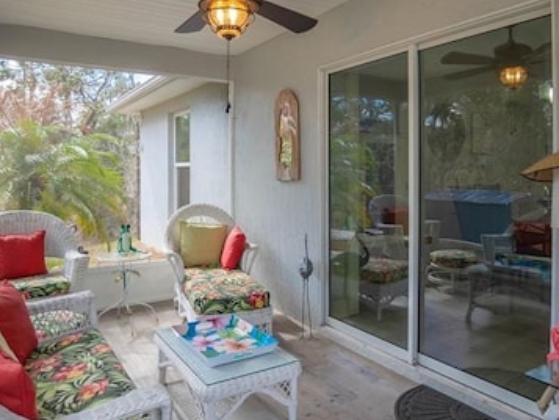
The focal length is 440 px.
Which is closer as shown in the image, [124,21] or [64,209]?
[124,21]

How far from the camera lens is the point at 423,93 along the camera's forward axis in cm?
289

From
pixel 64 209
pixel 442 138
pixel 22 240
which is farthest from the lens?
pixel 64 209

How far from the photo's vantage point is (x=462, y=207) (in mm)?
2706

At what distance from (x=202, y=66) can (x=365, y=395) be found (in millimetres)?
3699

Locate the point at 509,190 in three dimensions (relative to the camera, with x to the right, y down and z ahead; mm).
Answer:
(1311, -116, 2405)

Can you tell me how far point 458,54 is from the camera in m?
2.64

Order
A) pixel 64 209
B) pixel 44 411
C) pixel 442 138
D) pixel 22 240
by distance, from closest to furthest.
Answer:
pixel 44 411, pixel 442 138, pixel 22 240, pixel 64 209

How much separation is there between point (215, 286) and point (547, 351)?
7.45 feet

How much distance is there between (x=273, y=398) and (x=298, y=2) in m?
2.83

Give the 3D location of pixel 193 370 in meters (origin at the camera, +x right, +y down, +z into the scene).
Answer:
(-0.41, 0.77, 2.23)

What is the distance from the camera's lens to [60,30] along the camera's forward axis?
13.5 ft

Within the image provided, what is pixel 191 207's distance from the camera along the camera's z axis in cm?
430

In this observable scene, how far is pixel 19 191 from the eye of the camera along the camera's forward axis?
18.4 ft

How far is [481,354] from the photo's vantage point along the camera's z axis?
2744mm

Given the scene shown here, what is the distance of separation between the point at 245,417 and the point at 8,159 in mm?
4831

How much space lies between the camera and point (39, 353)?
2.38m

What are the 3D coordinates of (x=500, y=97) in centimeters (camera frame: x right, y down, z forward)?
(128, -65, 240)

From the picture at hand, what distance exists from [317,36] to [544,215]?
93.2 inches

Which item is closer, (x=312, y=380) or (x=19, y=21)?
(x=312, y=380)

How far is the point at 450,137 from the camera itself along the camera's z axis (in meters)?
2.73

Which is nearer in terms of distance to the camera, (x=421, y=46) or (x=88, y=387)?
(x=88, y=387)

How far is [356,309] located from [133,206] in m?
7.50
